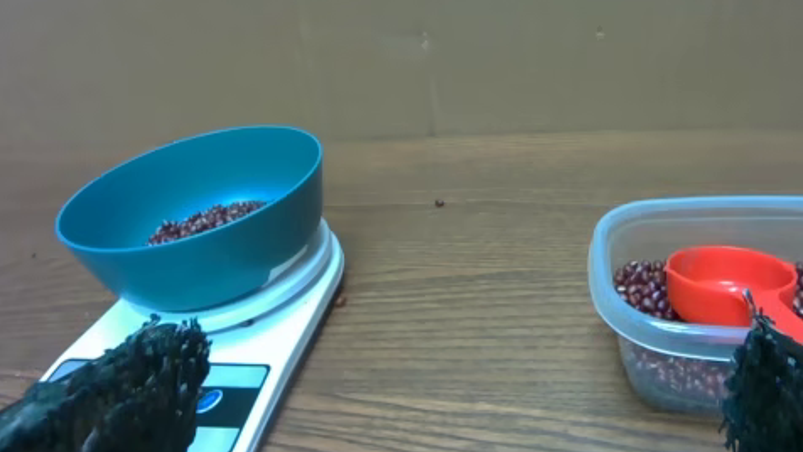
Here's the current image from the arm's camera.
Give me the side offset to the scoop seen at 712,272, measured from the fingertips. In centimeters, please.
Answer:
right by 13.4
For this image, determine the depth of the scoop seen at 712,272. In centimeters, please. Leave out the unit.
Answer:
30.9
Which is closer, the blue bowl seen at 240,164 or the white scale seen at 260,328, to the gripper fingertips?
Answer:
white scale
